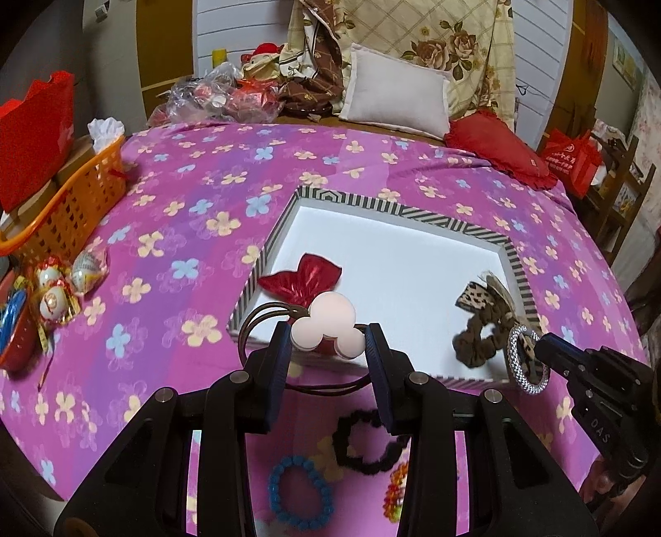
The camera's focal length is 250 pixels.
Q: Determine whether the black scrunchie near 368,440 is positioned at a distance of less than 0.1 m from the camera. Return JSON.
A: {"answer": false}
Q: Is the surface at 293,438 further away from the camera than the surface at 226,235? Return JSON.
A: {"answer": false}
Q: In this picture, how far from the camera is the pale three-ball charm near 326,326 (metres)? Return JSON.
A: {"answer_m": 0.119}
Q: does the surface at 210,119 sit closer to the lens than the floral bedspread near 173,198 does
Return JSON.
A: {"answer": false}
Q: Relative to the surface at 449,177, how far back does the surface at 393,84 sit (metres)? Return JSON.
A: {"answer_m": 0.224}
